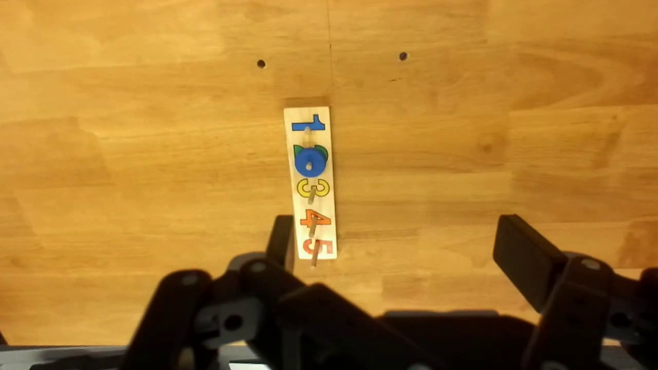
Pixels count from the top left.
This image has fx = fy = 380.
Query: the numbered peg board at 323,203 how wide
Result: 0.056 m.
